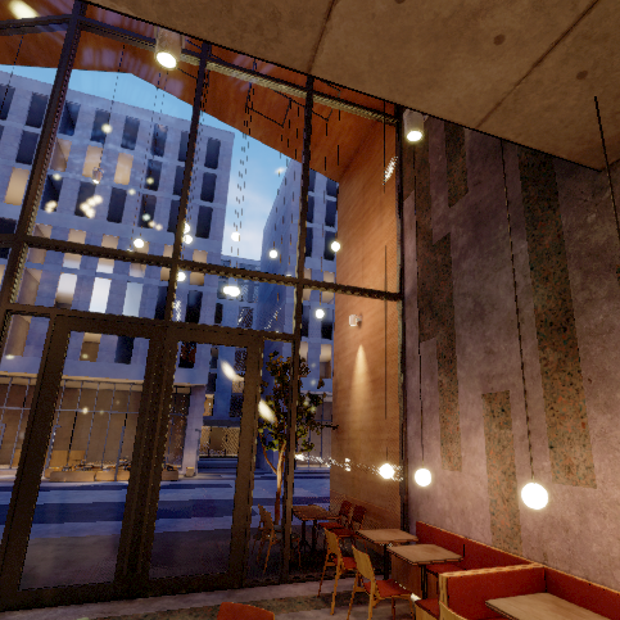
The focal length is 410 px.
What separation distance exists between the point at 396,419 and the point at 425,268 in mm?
2745

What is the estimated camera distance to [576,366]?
12.6ft

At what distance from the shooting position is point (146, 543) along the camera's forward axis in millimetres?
5451

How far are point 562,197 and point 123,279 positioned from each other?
29.9m

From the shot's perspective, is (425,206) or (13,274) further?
(425,206)

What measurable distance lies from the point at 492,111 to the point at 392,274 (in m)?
5.01

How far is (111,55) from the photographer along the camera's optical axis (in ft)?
36.9

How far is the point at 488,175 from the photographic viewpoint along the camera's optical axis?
565 cm

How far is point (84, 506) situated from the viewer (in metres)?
14.6

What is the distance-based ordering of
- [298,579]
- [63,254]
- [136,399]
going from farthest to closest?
[136,399], [63,254], [298,579]

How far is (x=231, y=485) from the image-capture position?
21343 millimetres

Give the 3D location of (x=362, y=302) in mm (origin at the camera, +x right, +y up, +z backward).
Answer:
(1269, 164, -9593)

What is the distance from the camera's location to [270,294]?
133ft

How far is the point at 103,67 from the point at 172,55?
34.6 ft

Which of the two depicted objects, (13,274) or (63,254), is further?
(63,254)

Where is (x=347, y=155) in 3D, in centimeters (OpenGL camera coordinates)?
(109, 428, -1166)

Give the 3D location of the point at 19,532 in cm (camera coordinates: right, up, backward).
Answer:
(-348, -270, -516)

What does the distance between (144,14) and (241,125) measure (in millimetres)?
9837

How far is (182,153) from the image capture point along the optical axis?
122 ft

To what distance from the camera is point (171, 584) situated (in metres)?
5.39

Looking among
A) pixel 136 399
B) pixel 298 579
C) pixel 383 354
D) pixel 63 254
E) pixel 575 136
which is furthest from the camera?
pixel 136 399

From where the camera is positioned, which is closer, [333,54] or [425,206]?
[333,54]

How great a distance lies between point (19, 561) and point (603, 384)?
676 centimetres
